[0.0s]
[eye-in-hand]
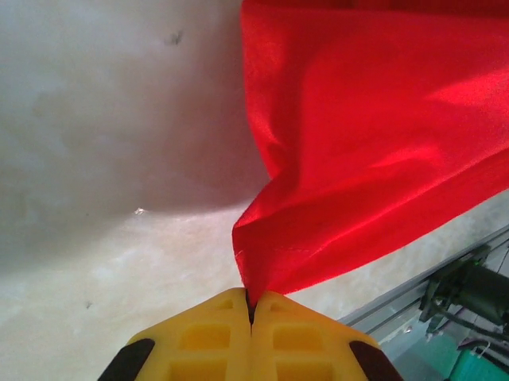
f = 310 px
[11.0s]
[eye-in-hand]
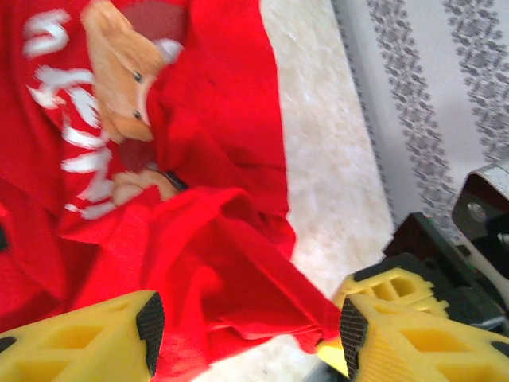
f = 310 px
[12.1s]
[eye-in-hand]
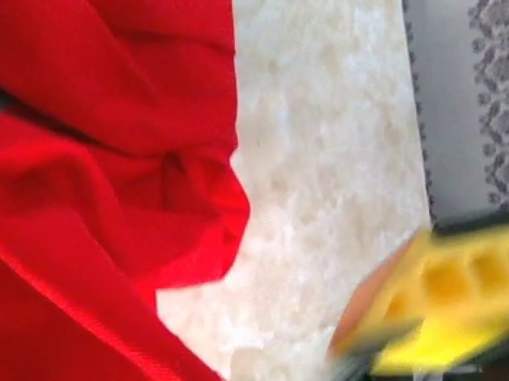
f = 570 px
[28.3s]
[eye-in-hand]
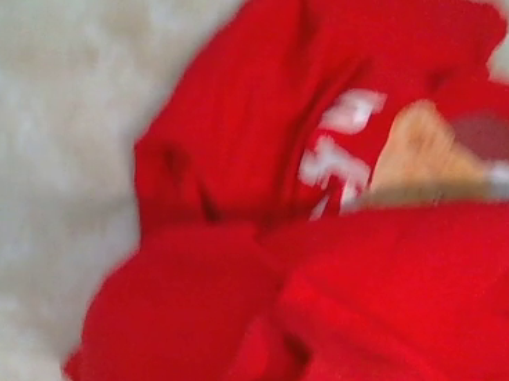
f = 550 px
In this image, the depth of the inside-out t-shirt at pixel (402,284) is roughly 32cm.
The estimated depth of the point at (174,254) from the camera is 30cm.
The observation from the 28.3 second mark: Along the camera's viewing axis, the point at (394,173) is 38cm out.
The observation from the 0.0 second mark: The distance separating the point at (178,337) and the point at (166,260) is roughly 6cm.
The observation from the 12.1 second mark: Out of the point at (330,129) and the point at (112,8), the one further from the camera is the point at (330,129).
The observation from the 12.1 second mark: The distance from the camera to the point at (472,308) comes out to 14cm.
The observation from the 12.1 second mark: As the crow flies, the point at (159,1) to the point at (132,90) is 5cm.
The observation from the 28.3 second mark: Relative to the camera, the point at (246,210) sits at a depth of 34cm.
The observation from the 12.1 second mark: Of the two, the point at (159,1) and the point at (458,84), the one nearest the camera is the point at (159,1).
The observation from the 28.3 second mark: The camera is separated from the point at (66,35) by 36cm.
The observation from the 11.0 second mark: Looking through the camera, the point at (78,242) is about 25cm away.
